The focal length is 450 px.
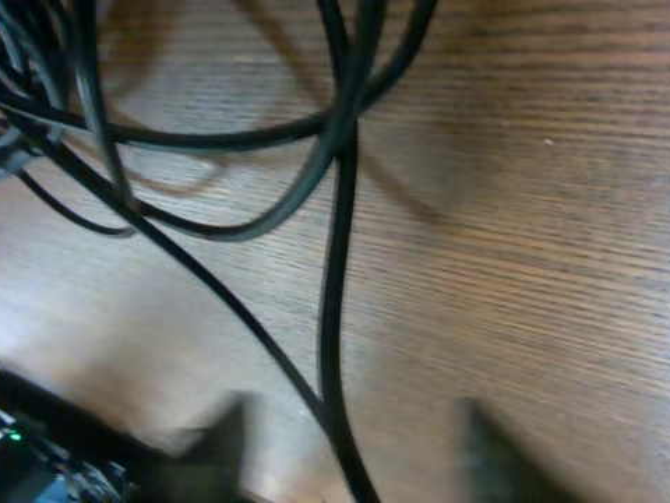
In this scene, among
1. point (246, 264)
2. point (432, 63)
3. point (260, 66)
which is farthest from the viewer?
point (246, 264)

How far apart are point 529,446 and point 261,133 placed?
0.124 meters

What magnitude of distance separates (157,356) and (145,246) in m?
0.088

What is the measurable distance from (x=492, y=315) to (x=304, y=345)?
7.7 centimetres

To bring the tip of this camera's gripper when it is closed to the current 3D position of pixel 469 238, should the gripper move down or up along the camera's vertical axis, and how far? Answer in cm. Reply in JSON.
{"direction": "up", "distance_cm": 3.8}

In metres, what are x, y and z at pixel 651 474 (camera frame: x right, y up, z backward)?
(0.088, -0.062, -0.121)

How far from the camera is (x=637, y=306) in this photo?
95 millimetres

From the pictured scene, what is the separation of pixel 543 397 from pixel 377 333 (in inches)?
2.05

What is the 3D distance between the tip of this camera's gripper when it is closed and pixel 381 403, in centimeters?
7.6

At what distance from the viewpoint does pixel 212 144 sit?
5.06 inches

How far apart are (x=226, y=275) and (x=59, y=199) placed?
0.301 ft

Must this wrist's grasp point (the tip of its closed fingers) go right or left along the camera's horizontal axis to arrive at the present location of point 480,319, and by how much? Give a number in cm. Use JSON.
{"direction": "right", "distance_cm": 3.4}

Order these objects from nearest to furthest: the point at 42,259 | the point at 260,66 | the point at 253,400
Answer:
the point at 260,66
the point at 253,400
the point at 42,259

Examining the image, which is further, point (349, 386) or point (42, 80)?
point (349, 386)

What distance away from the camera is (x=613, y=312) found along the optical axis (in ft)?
0.325

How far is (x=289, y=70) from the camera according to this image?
0.351 feet

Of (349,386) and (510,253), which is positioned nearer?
(510,253)

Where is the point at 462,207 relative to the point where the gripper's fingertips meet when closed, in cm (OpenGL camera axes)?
(2.5, 4.5, -0.9)

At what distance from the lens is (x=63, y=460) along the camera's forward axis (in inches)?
15.70

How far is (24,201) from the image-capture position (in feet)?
0.725

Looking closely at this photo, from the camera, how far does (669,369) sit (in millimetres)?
100

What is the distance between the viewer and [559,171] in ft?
0.289

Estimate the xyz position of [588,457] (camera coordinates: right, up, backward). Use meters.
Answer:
(0.075, -0.061, -0.129)

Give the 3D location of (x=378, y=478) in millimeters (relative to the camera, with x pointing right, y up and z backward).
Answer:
(20, -102, -203)

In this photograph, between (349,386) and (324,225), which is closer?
(324,225)

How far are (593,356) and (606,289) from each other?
0.022 metres

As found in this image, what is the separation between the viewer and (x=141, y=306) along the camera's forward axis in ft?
0.729
